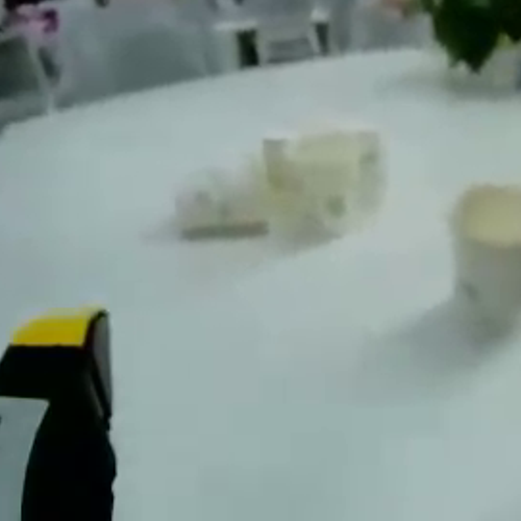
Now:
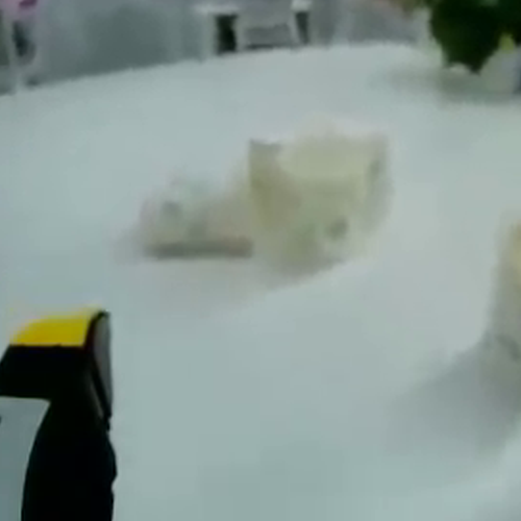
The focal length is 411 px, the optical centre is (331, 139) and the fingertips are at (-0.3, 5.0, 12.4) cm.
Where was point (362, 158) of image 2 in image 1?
[355, 148]
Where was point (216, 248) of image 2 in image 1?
[239, 229]
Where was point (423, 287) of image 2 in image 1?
[412, 254]
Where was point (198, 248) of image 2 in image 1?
[225, 230]
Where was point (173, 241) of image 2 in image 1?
[206, 224]
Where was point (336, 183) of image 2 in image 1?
[329, 167]
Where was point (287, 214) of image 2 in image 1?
[294, 198]
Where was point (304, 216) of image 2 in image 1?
[307, 198]
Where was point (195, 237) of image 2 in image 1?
[222, 220]
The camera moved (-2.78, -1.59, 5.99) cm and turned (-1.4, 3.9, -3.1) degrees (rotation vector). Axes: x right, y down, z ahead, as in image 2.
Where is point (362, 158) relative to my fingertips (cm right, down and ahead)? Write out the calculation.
Match in image 1: (355, 148)
Lens distortion: small
Without the rotation = (355, 148) rotated by (1.4, -3.9, 3.1) degrees = (327, 138)
Shift in x = 327 - 362 = -35 px
Pixels from centre = 327 - 331 = -4 px
Depth = (focal length * move right - pixels from centre * move ahead) / shift = (411 * (-2.78) - (-4) * 5.99) / (-35) = (-1142.58 - (-23.96)) / (-35) = -1118.62 / (-35) = 32.0 cm
Right of the camera = (x - centre x) * depth / focal length = (362 - 331) * 32.0 / 411 = 2.4 cm
Down from the camera = (y - centre y) * depth / focal length = (158 - 139) * 32.0 / 411 = 1.5 cm
From the fingertips = (right, down, depth) - fingertips = (2.4, 1.5, 32.0) - (-0.3, 5.0, 12.4) = (2.7, -3.5, 19.6) cm
Between the fingers? no
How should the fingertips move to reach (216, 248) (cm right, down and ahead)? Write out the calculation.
Match in image 1: (239, 229)
Lens distortion: too large to triangulate
Estimated depth ~ 31.9 cm
Right of the camera ~ -9.5 cm
Down from the camera ~ 9.0 cm
From the fingertips = (right, down, depth) - fingertips = (-9.5, 9.0, 31.9) - (-0.3, 5.0, 12.4) = (-9.2, 4.0, 19.5) cm
Between the fingers? no
